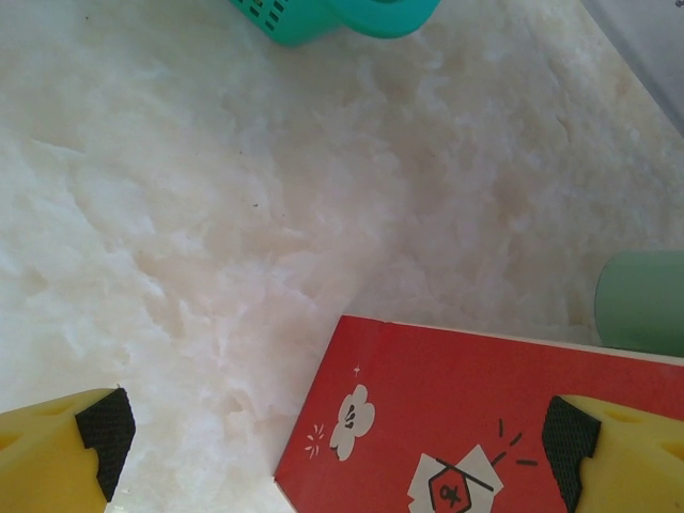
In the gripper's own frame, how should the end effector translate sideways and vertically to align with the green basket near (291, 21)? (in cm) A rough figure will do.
3 cm to the left, 9 cm up

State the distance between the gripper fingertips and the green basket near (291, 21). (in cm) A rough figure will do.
21 cm

